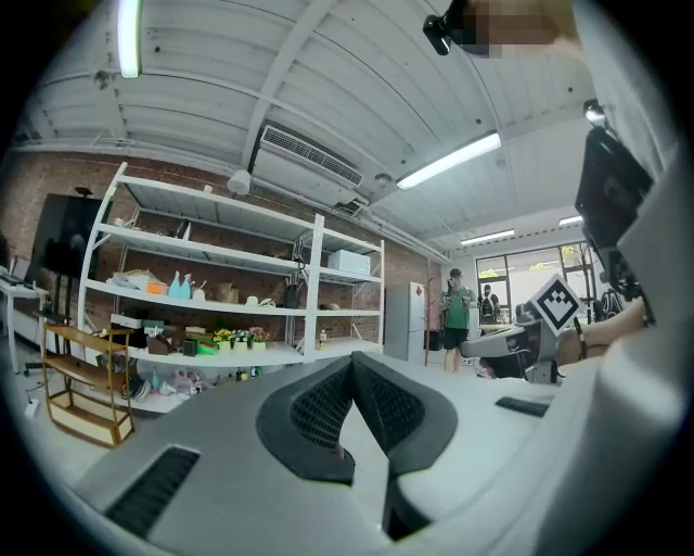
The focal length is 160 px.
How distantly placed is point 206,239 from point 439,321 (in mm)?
5940

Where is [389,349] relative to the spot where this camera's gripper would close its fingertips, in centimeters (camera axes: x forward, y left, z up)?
(270.2, -67.8, -122.1)

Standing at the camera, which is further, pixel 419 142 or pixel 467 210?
pixel 467 210

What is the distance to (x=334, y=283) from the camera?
2488mm

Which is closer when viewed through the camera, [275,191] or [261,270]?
[261,270]

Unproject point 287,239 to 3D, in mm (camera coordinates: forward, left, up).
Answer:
(1989, 819, 507)

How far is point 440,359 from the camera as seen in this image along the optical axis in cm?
305.2

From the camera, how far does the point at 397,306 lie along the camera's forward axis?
9.350ft

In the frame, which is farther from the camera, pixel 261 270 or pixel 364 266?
pixel 364 266

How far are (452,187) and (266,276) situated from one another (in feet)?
9.93

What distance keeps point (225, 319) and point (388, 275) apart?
9.442 ft

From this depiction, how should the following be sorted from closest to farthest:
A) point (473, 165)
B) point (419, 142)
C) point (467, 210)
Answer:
point (419, 142) → point (473, 165) → point (467, 210)

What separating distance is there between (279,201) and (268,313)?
158.9 cm

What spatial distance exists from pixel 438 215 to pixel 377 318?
8.022ft

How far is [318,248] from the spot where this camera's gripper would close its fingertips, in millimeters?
1576

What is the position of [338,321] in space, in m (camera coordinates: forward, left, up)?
(2.477, 0.203, -0.663)

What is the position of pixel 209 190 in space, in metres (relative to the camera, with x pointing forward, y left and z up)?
(1.017, 1.185, 0.739)

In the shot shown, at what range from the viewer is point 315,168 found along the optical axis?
1737 mm

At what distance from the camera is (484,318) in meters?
3.43

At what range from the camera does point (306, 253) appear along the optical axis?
7.235ft

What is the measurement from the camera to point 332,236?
176.3 cm

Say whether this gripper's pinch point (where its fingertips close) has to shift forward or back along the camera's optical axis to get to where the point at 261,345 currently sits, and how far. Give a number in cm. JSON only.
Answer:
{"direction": "forward", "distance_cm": 127.7}

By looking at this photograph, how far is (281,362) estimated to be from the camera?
1257 millimetres

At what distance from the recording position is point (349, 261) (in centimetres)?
190.8

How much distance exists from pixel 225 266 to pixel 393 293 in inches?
102.46

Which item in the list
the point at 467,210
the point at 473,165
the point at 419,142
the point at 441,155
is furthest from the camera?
the point at 467,210

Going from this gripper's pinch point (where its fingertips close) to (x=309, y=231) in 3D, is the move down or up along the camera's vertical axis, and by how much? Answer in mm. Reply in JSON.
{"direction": "up", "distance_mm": 572}
